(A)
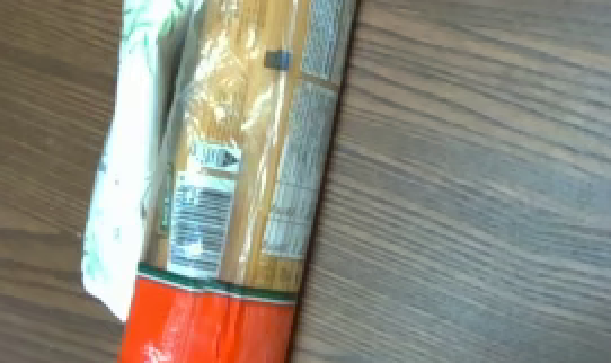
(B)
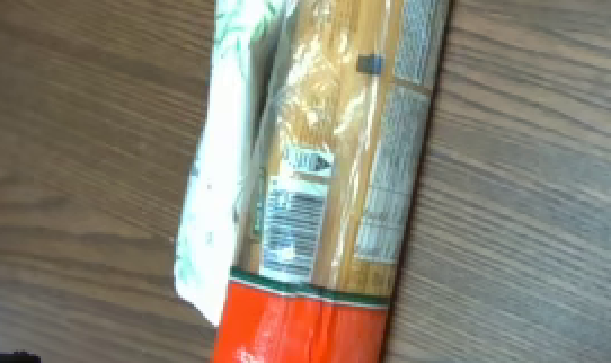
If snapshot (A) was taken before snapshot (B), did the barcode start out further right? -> no
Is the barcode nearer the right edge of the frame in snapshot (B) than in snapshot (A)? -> yes
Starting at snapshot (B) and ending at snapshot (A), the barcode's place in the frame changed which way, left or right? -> left
